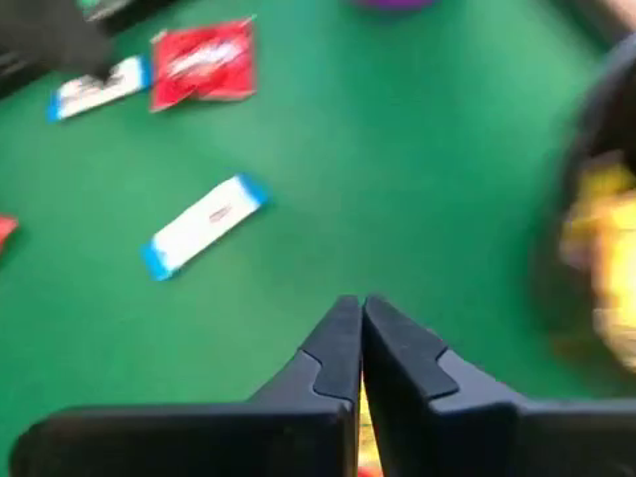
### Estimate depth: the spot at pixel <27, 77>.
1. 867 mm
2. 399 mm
2

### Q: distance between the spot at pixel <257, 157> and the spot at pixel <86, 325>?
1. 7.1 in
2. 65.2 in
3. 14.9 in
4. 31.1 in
1

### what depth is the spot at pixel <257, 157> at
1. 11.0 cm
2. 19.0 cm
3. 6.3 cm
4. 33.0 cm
4

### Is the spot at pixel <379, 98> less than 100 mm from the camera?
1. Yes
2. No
2

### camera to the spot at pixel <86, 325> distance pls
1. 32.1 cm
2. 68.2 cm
1

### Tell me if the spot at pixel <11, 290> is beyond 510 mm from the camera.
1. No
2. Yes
1

